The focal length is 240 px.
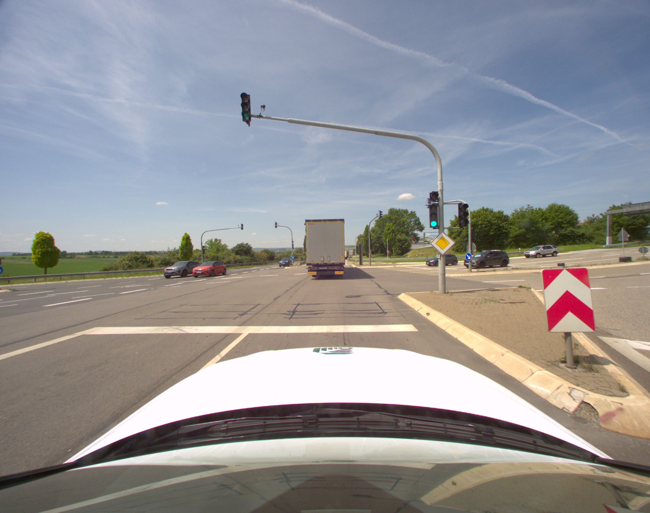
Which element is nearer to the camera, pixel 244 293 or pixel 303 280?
pixel 244 293

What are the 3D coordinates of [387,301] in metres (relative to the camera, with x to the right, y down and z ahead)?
(1.88, 1.51, 7.92)

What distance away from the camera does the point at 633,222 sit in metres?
48.6

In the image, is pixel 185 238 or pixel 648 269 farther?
pixel 185 238

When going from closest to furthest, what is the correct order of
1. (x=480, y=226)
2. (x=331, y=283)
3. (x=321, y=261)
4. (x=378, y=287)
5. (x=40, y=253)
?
(x=378, y=287) < (x=331, y=283) < (x=321, y=261) < (x=40, y=253) < (x=480, y=226)

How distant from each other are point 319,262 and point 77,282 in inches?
1122

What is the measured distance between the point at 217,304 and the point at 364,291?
5.75 metres

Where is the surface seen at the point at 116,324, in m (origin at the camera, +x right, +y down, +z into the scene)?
(-5.08, 1.64, 5.80)

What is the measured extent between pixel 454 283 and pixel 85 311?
49.0 ft

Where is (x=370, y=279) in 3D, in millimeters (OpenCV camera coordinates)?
(2679, 1602, 16140)

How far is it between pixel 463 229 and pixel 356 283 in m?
47.3

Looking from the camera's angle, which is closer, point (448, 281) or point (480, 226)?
point (448, 281)

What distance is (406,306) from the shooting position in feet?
23.7

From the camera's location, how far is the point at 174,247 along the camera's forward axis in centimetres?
4568

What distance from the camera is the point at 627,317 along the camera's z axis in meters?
5.75

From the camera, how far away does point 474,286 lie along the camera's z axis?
11.6 metres

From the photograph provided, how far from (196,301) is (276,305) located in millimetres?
3241

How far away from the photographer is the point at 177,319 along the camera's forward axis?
611 centimetres

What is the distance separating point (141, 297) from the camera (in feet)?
33.7

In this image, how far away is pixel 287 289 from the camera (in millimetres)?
11544

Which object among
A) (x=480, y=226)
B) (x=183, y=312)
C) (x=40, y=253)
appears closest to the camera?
(x=183, y=312)

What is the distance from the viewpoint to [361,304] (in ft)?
25.0

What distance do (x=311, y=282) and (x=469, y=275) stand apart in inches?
431
